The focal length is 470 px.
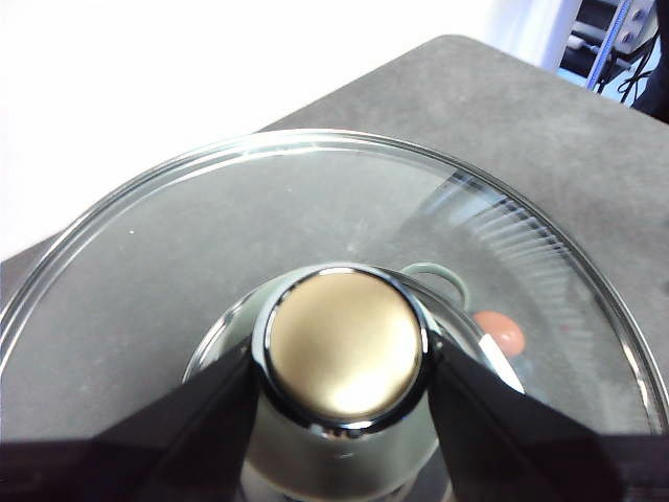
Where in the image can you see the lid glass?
(303, 199)

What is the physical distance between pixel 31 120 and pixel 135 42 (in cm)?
14.7

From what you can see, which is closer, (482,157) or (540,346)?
(540,346)

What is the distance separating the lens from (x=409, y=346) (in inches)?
4.36

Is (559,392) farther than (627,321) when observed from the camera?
Yes

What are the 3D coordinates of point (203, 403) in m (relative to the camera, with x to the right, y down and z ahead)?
(-0.027, 0.030, 0.093)

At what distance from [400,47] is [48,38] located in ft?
2.120

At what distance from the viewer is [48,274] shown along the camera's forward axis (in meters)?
0.202

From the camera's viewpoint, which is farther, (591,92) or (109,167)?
(591,92)

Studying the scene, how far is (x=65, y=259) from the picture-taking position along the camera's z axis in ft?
0.683

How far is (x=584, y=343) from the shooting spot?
520 mm

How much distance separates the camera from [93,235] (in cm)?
22.0

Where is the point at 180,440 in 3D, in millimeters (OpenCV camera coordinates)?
(-28, 33, 83)

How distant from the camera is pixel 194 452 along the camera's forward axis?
0.090 metres

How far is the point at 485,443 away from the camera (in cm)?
9.6

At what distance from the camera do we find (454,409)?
11.2 centimetres

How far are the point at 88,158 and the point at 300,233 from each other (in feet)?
0.931

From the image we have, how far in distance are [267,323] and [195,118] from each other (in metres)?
0.645
